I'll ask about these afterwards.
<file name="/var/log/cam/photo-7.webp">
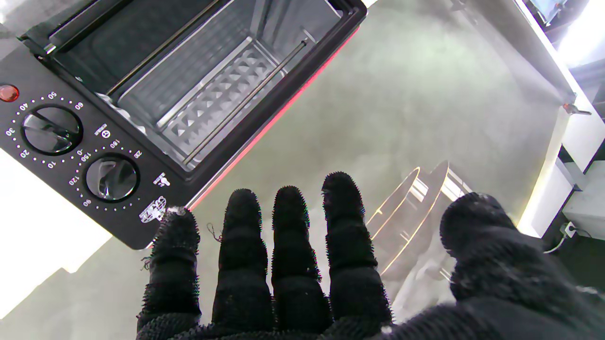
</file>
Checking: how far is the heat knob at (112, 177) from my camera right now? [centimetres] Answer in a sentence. The camera sees the heat knob at (112, 177) at a depth of 20 cm.
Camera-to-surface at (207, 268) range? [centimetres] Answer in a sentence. The z-distance from the camera to the surface at (207, 268) is 57 cm.
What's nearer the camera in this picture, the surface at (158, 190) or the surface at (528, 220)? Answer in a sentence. Between the surface at (528, 220) and the surface at (158, 190), the nearer to the camera turns out to be the surface at (158, 190).
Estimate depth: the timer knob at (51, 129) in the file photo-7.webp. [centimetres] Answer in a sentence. The timer knob at (51, 129) in the file photo-7.webp has a depth from the camera of 19 cm.
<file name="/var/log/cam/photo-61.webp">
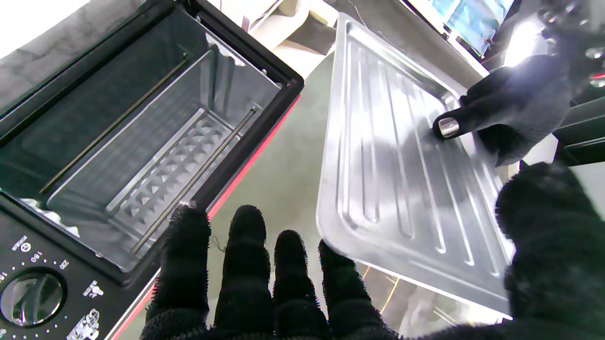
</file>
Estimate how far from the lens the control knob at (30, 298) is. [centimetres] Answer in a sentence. The image puts the control knob at (30, 298) at a depth of 17 cm.
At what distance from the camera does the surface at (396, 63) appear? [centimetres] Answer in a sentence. The surface at (396, 63) has a depth from the camera of 25 cm.
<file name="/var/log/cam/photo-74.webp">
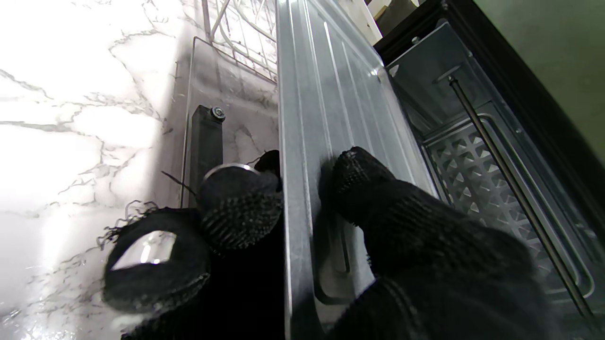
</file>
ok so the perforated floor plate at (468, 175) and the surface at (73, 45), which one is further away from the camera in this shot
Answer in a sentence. Of the perforated floor plate at (468, 175) and the surface at (73, 45), the one farther from the camera is the perforated floor plate at (468, 175).
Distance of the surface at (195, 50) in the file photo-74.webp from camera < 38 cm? Yes.
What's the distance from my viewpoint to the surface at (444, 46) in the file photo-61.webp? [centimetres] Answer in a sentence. The camera sees the surface at (444, 46) in the file photo-61.webp at a depth of 129 cm.
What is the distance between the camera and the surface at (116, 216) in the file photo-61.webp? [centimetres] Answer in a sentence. The surface at (116, 216) in the file photo-61.webp has a depth from the camera of 36 cm.
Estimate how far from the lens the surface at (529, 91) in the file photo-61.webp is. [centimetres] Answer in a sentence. Looking through the camera, the surface at (529, 91) in the file photo-61.webp is about 20 cm away.
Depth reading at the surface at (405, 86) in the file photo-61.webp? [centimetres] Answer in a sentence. The surface at (405, 86) in the file photo-61.webp appears at a camera distance of 24 cm.
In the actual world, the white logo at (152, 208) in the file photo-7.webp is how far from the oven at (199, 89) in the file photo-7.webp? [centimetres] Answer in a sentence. The vector from the white logo at (152, 208) in the file photo-7.webp to the oven at (199, 89) in the file photo-7.webp has a length of 25 cm.
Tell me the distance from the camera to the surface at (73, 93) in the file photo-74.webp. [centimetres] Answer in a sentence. The scene depth at the surface at (73, 93) in the file photo-74.webp is 16 cm.
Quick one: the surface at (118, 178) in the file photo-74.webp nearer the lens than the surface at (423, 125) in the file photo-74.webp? Yes.
